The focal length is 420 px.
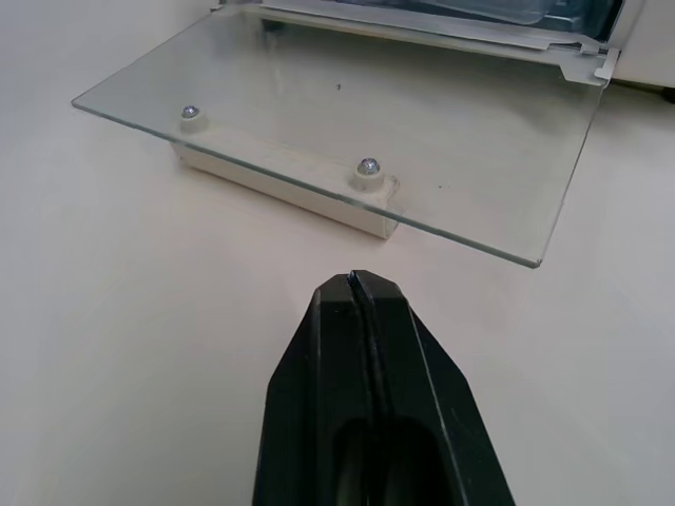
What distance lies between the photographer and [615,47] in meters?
0.192

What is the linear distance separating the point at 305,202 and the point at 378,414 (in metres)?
0.135

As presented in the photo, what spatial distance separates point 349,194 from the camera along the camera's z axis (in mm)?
176

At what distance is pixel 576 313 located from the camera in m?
0.138

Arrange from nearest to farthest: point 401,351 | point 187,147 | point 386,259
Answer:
point 401,351
point 386,259
point 187,147

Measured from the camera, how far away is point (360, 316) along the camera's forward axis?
73 millimetres

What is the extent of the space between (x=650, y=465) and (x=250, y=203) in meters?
0.169

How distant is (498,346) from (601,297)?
4.1 cm

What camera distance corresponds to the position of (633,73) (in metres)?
0.200

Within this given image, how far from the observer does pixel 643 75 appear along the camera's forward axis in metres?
0.199

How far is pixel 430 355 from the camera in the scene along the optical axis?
0.218 feet

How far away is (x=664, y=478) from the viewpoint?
0.107 meters

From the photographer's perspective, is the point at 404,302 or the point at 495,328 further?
the point at 495,328

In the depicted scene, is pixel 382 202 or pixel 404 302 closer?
pixel 404 302

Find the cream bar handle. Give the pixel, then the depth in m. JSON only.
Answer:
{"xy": [288, 196], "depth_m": 0.189}

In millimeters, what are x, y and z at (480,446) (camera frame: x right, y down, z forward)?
(21, 27, 57)

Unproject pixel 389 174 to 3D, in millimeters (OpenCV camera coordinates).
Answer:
(25, -33, 179)
